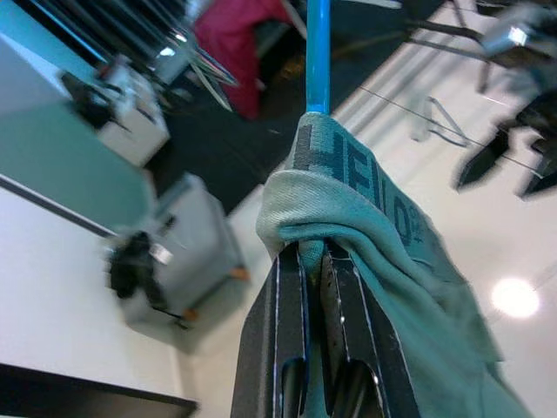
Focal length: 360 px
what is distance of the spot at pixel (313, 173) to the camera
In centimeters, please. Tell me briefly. Roughly 10.6 centimeters from the viewpoint.
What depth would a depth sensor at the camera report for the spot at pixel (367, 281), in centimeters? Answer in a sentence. That's 11.3 centimeters.
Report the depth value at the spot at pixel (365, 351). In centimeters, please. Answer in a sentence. The spot at pixel (365, 351) sits about 6.8 centimeters away.
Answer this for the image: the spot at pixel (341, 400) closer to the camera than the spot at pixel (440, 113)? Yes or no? yes
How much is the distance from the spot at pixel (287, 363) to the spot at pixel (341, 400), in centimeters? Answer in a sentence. It comes to 1.3 centimeters.
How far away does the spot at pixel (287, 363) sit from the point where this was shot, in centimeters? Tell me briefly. 6.6 centimeters, roughly.
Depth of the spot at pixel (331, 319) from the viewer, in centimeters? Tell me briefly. Close to 7.8 centimeters.
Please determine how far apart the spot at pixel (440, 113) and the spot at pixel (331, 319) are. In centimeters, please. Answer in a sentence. It comes to 142.0 centimeters.
